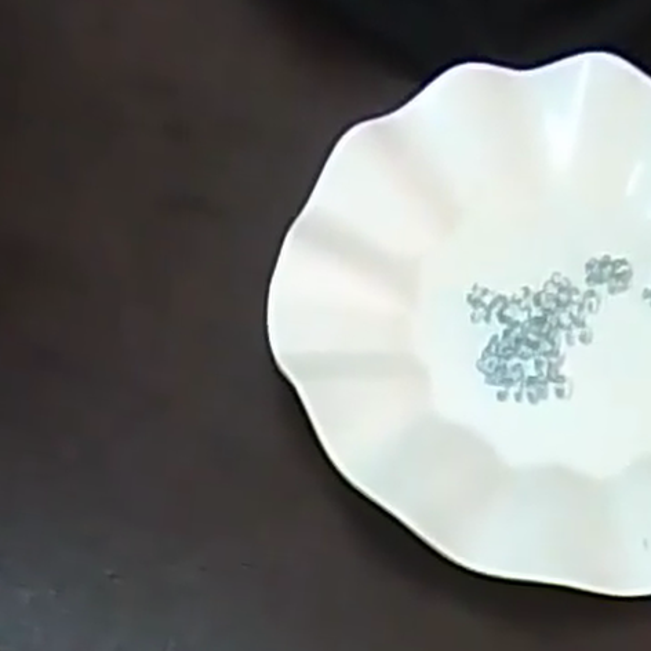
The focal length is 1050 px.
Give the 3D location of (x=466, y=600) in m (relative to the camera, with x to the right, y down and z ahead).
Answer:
(0.043, 0.085, 0.315)

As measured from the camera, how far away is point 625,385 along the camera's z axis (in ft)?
1.113

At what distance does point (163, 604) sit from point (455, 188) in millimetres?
170

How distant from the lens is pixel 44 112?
39.7cm

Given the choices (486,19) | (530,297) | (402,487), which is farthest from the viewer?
(486,19)

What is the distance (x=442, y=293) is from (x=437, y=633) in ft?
0.368

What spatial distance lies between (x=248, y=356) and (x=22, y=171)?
0.115 metres

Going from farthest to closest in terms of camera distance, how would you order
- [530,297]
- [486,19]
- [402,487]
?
1. [486,19]
2. [530,297]
3. [402,487]

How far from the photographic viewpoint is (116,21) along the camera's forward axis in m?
0.419

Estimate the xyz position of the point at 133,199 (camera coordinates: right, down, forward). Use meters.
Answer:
(-0.068, -0.044, 0.375)

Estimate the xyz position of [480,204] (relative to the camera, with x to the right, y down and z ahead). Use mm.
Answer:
(53, -41, 363)

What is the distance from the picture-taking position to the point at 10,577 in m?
0.318

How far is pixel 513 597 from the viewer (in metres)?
0.314

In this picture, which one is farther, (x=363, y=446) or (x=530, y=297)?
(x=530, y=297)

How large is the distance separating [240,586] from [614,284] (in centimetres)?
15.9

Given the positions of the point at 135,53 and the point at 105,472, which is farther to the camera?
the point at 135,53

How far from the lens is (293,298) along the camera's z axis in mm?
339

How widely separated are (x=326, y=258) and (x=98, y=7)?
0.511 feet

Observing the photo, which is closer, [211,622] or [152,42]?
[211,622]

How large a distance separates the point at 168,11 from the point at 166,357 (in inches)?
6.01

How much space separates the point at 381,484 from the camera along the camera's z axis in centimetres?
31.0

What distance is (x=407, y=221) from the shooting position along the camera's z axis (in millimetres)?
359

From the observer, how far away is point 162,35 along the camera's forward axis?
416mm
